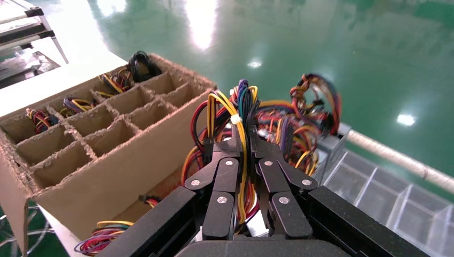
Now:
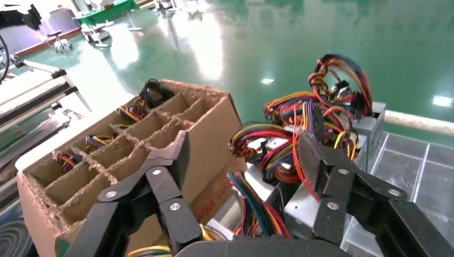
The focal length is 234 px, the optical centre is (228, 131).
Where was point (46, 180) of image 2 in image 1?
[16, 136]
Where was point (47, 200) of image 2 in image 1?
[18, 158]
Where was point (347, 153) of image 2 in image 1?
[306, 171]
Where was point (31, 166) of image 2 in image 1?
[1, 118]
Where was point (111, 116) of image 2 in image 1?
[92, 81]
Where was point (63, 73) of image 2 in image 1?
[40, 13]
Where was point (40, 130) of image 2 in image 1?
[4, 68]
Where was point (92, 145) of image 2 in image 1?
[70, 109]
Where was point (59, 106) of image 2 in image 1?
[29, 46]
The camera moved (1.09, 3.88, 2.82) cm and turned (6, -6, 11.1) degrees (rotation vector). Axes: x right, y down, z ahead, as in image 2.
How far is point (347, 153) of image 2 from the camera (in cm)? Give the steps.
In image 1: (306, 171)
Lens distortion: small
Corrected for the turn = (306, 171) rotated by (-6, 6, -11.1) degrees = (345, 180)
Disparity in y = 180 − 153 = 27 px
Pixels from centre = 180 − 131 = 49 px
Depth = (focal length × move down − pixels from centre × move ahead) ÷ disparity = (234 × 3.88 − 49 × 2.82) ÷ 27 = (907.92 − 138.18) ÷ 27 = 769.74 ÷ 27 = 28.5 cm
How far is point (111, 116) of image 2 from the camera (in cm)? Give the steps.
In image 1: (92, 81)
Lens distortion: small
Corrected for the turn = (92, 81) rotated by (-6, 6, -11.1) degrees = (120, 131)
Disparity in y = 131 − 116 = 15 px
Pixels from centre = 131 − 131 = 0 px
Depth = (focal length × move down − pixels from centre × move ahead) ÷ disparity = (234 × 3.88 − 0 × 2.82) ÷ 15 = (907.92 − 0) ÷ 15 = 907.92 ÷ 15 = 60.5 cm
